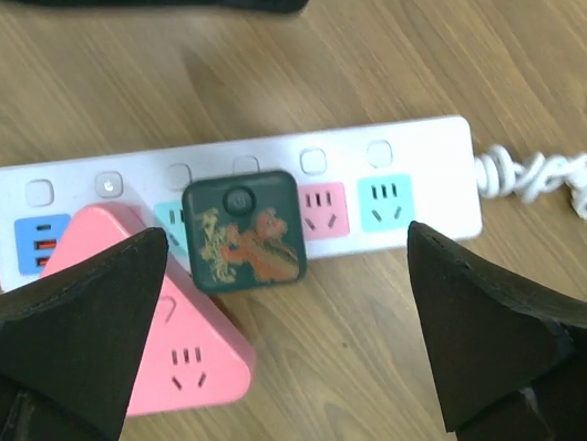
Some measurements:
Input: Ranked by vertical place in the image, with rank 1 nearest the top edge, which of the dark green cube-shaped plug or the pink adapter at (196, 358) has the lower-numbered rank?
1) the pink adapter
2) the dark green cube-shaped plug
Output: 2
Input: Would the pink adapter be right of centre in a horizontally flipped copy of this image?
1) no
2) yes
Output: 2
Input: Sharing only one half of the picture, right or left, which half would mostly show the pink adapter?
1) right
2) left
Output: 2
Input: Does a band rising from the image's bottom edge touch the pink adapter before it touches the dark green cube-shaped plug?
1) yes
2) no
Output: 1
